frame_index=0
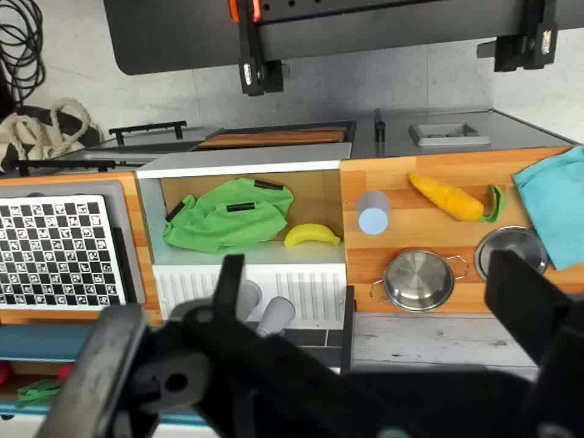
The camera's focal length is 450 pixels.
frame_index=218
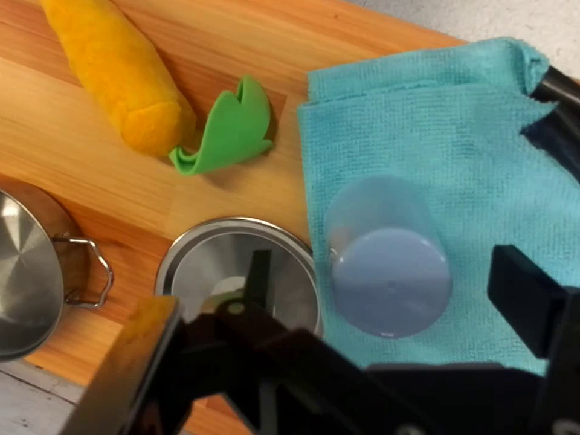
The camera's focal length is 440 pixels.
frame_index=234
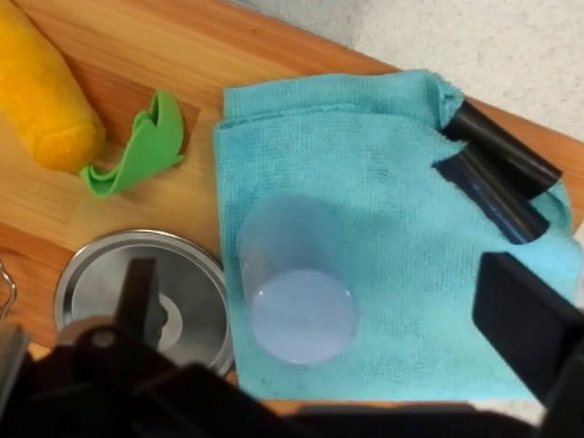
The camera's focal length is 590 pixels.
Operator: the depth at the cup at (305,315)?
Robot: roughly 0.207 metres
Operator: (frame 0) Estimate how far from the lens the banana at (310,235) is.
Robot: roughly 0.781 metres
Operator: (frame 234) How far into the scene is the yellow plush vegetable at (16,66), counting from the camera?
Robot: roughly 0.220 metres
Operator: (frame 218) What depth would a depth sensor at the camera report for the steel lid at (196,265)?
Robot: roughly 0.240 metres
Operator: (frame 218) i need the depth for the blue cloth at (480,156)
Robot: roughly 0.189 metres
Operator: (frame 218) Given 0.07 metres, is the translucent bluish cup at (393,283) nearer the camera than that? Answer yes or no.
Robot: no
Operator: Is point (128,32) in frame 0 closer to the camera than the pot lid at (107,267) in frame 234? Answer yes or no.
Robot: no
